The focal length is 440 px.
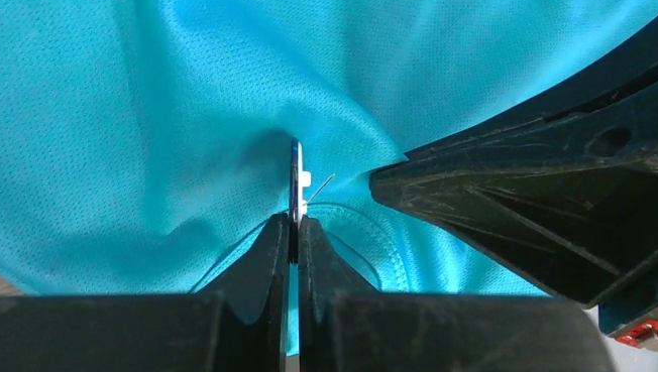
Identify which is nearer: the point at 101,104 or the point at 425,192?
the point at 101,104

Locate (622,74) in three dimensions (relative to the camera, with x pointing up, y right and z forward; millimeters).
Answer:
(29, 76, 117)

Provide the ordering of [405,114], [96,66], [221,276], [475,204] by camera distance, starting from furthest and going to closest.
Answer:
[405,114], [475,204], [96,66], [221,276]

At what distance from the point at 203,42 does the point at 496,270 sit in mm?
184

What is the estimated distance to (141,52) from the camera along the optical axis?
12.2 centimetres

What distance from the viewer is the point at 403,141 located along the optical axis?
195 mm

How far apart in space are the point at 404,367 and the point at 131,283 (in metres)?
0.14

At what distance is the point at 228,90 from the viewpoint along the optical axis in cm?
13.0

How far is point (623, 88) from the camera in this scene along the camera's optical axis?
0.377ft

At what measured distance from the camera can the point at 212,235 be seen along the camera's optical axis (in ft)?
0.50

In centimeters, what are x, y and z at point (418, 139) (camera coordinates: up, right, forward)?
(2.1, 4.0, 19.9)

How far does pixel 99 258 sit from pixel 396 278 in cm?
12.8

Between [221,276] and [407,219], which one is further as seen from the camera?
[407,219]

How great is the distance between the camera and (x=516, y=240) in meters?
0.15

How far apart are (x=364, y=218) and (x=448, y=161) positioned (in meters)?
0.05

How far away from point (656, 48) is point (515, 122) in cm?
3.7

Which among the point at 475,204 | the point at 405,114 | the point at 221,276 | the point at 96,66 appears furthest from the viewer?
the point at 405,114

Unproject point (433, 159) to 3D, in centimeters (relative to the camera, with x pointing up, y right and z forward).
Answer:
(0.9, 3.5, 14.9)

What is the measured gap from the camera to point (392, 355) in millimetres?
34

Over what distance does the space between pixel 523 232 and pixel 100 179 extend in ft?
0.45

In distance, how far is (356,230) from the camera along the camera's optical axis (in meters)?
0.19

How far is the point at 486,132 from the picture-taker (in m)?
0.14
